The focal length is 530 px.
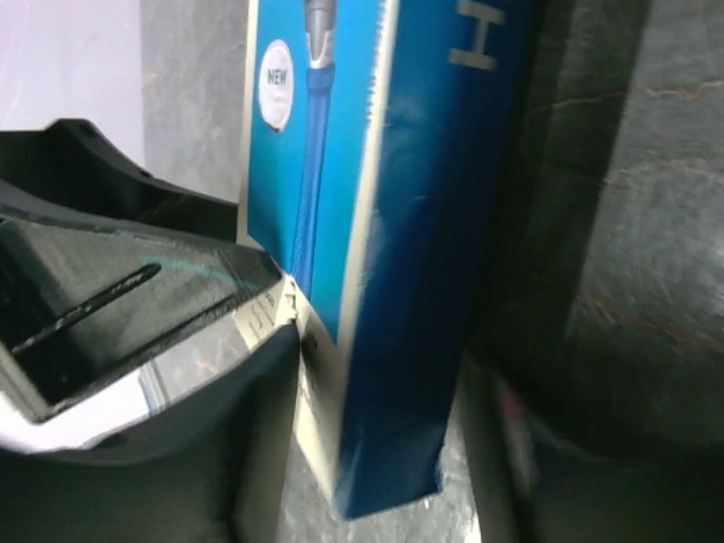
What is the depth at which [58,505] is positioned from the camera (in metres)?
0.04

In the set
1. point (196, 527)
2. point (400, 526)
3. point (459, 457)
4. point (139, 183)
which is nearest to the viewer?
point (196, 527)

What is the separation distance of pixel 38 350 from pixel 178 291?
4.6 cm

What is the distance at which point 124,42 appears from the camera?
56.9cm

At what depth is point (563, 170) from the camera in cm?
11.7

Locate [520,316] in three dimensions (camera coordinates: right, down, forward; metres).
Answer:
(0.040, 0.011, 0.133)

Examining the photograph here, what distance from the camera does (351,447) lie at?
0.418 ft

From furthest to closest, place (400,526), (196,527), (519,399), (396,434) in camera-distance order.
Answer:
1. (400,526)
2. (396,434)
3. (519,399)
4. (196,527)

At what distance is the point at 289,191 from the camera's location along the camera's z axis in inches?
6.11

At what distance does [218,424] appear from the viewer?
8.3 centimetres

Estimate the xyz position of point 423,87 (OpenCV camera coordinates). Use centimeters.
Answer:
(1.1, -3.4, 9.7)

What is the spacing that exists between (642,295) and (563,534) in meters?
0.06

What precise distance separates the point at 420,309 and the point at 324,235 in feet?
0.10

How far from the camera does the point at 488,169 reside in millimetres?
107

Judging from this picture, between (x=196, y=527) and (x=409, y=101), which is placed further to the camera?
(x=409, y=101)

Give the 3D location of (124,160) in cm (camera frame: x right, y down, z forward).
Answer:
(-10.6, -5.0, 23.8)

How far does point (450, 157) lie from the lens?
0.10 metres

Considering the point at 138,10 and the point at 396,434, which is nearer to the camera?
the point at 396,434

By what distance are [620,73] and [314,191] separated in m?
0.07

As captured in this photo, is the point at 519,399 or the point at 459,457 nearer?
the point at 519,399

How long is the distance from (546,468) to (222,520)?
0.152 ft

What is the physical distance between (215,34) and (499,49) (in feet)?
0.89

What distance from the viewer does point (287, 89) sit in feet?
0.50
